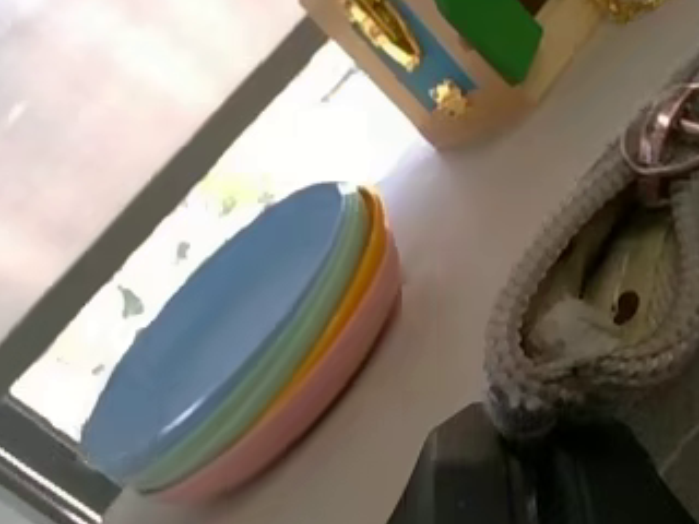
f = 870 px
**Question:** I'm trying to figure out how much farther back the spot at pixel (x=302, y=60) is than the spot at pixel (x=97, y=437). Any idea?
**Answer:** 0.406 meters

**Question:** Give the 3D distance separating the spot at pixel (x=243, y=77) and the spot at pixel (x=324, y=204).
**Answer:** 0.389 meters

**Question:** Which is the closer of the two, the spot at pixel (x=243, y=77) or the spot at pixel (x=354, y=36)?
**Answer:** the spot at pixel (x=354, y=36)

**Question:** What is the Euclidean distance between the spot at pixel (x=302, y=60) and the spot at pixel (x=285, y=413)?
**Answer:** 0.526 meters

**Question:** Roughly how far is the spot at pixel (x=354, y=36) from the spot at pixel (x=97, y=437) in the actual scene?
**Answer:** 0.292 meters

